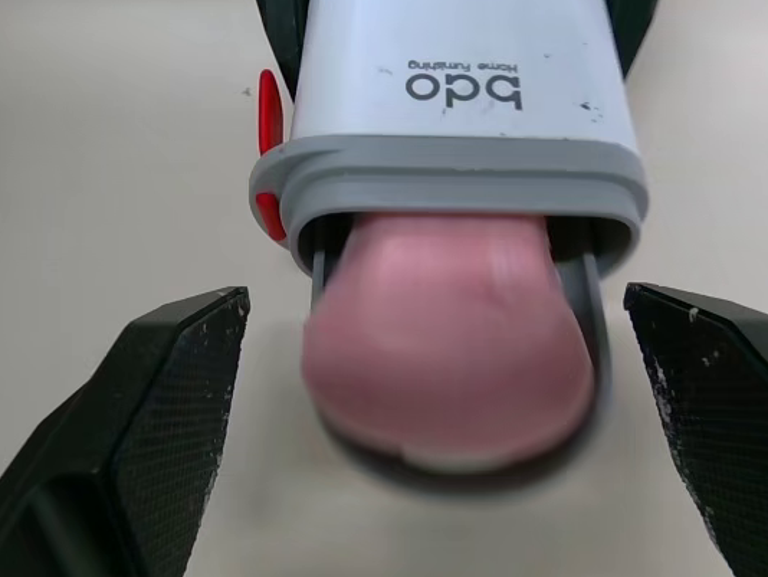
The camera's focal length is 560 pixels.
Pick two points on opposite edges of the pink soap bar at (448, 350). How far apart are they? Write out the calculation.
Real span ≈ 4.2 cm
Opposite edges: (448, 216), (448, 469)
Span in the image = 469 - 216 = 253 px
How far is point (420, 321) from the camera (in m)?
0.083
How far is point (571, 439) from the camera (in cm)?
8.9
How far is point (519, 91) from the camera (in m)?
0.096
